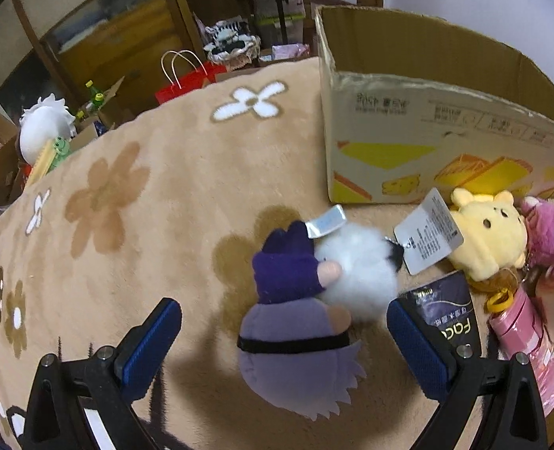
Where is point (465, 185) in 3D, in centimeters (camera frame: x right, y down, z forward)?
(13.6, -3.0, 13.6)

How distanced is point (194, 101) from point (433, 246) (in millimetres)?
317

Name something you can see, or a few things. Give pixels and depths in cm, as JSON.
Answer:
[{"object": "purple doll", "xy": [299, 327], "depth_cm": 10.2}, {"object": "beige rug", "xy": [150, 227], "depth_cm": 20.1}]

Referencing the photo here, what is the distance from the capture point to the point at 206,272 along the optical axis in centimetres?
17.6

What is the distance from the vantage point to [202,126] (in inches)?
9.98

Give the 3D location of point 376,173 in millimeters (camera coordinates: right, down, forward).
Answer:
(62, -33, 141)

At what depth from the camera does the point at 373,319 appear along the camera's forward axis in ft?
0.461

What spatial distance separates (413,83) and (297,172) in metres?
0.130

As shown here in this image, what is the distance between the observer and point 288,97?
0.253 meters

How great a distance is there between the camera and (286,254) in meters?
0.124

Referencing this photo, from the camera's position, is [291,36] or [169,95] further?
[291,36]

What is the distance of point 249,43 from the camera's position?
0.885 meters

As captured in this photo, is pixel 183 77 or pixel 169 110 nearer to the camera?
pixel 169 110

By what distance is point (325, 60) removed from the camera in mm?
99

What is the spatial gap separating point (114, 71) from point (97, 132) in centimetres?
58.4

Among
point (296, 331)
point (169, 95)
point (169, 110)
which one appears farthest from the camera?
point (169, 95)

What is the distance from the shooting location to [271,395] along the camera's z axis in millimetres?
97

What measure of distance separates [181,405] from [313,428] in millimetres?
95
